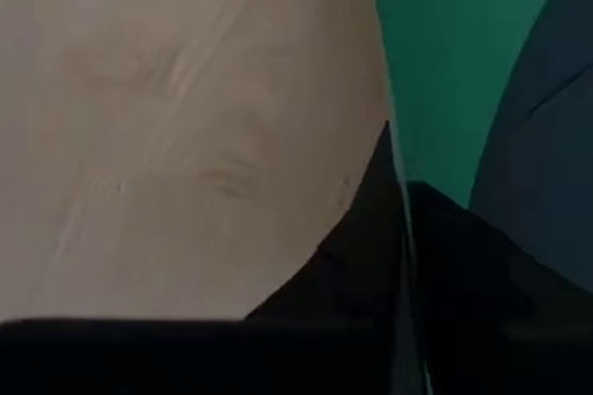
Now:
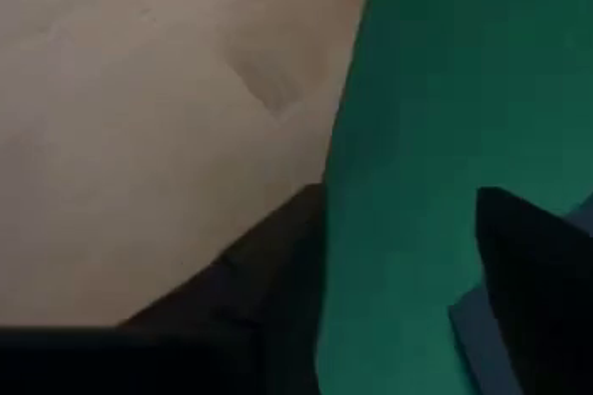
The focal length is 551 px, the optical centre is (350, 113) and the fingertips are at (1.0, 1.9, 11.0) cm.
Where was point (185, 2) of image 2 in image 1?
[133, 158]
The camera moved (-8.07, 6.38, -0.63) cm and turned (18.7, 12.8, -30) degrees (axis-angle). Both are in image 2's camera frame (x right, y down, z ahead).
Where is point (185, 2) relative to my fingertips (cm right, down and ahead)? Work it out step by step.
Match in image 1: (133, 158)
Lens distortion: small
With the camera's turn undone = (133, 158) rotated by (-18.7, -12.8, 30) degrees = (-79, 183)
Parallax in x = -79 - 185 = -264 px
Pixels from centre = -79 - 350 = -429 px
Depth = (focal length * move right - pixels from centre * move ahead) / parallax = (551 * (-8.07) - (-429) * (-0.63)) / (-264) = (-4446.57 - 270.27) / (-264) = -4716.84 / (-264) = 17.9 cm
Right of the camera = (x - centre x) * depth / focal length = (185 - 350) * 17.9 / 551 = -5.4 cm
Down from the camera = (y - centre y) * depth / focal length = (2 - 113) * 17.9 / 551 = -3.6 cm
Offset = (right, down, depth) - fingertips = (-5.4, -3.6, 17.9) - (1.0, 1.9, 11.0) = (-6.4, -5.5, 6.9) cm
Between the fingers? no
